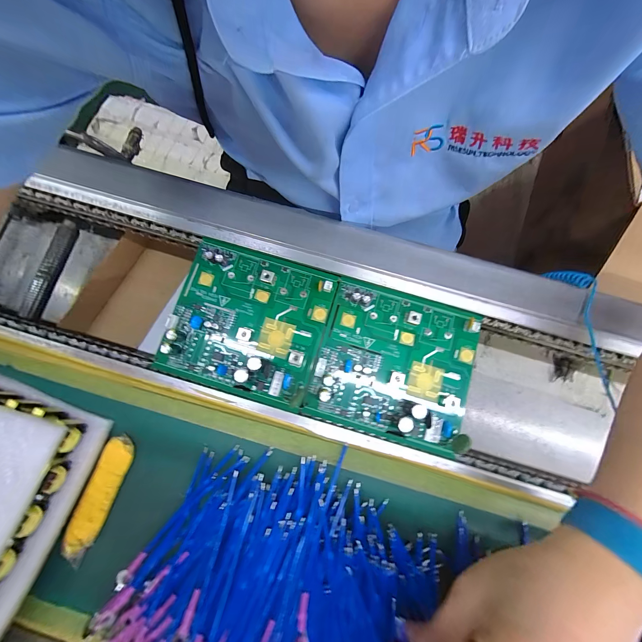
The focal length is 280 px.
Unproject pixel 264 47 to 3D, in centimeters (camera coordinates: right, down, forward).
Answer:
(-2.7, -12.9, 13.3)

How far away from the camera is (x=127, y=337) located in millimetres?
358

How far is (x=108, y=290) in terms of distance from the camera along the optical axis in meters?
0.345

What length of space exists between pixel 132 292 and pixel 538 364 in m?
0.519

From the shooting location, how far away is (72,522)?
8.17 inches

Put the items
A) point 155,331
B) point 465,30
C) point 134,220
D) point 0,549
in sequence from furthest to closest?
point 155,331, point 134,220, point 0,549, point 465,30

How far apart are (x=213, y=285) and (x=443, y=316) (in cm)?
20.7

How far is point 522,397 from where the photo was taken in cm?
34.3

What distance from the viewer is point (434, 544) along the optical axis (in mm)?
192

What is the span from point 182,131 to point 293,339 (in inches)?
35.29

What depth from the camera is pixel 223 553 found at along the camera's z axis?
193mm

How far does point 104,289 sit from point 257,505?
12.08 inches

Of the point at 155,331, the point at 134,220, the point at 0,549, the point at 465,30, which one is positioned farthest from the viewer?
the point at 155,331

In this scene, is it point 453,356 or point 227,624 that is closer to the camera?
point 227,624

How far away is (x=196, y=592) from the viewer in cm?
19.0

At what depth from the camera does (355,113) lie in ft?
0.541

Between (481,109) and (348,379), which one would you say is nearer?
(481,109)

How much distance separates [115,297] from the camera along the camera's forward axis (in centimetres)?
35.1

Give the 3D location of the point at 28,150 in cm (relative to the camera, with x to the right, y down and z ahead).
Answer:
(-15.3, -8.9, 14.8)

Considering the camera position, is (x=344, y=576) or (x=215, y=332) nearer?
(x=344, y=576)

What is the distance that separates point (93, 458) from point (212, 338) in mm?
120

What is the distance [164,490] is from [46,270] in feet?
0.952

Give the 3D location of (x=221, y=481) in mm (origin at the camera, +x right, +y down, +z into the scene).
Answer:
(-74, 120, 211)
